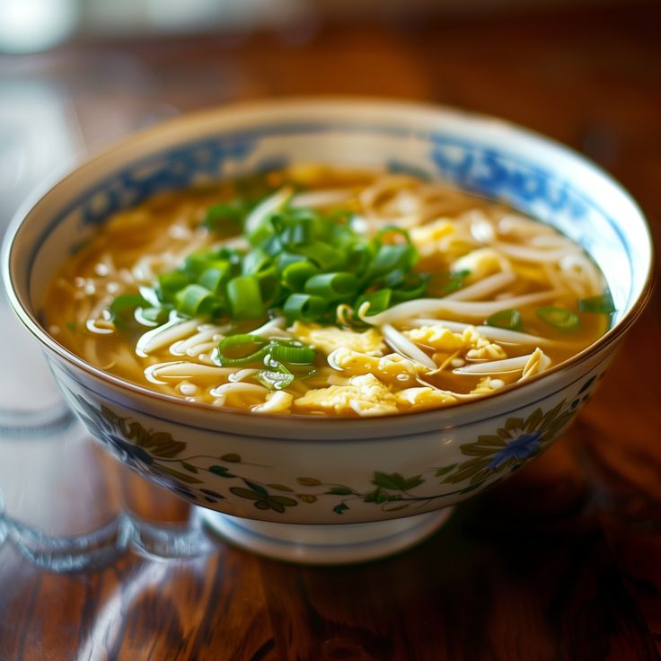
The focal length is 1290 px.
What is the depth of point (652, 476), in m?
0.340
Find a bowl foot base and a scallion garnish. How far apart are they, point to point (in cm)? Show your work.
Bowl foot base: at (325, 536), depth ≈ 31.1 cm
Scallion garnish: at (291, 268), depth ≈ 33.3 cm
Difference across the image ≈ 6.7 cm
Depth difference = 33.3 - 31.1 = 2.2 cm
Total distance = √(difference across the image² + depth difference²) = √(6.7² + 2.2²) = 7.1 cm
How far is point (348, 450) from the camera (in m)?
0.268
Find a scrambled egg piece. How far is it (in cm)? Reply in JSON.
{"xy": [456, 342], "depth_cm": 32.2}
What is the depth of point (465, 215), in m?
0.392
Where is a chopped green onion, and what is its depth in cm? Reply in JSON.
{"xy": [332, 286], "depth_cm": 33.0}
